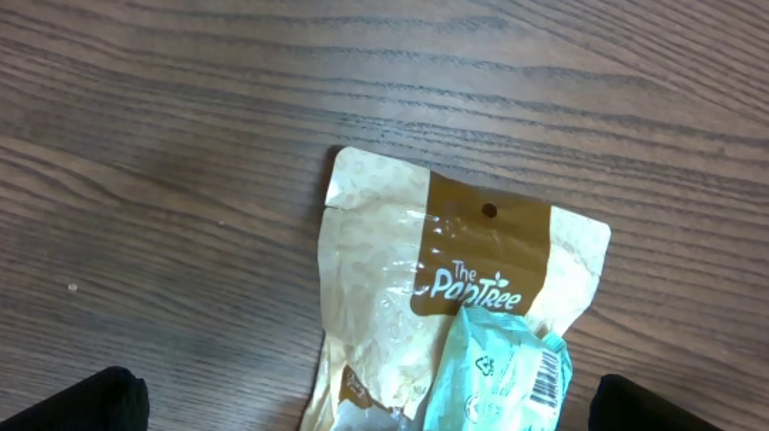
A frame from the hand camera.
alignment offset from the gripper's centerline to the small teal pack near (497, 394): right: 58 millimeters, down: 79 millimeters
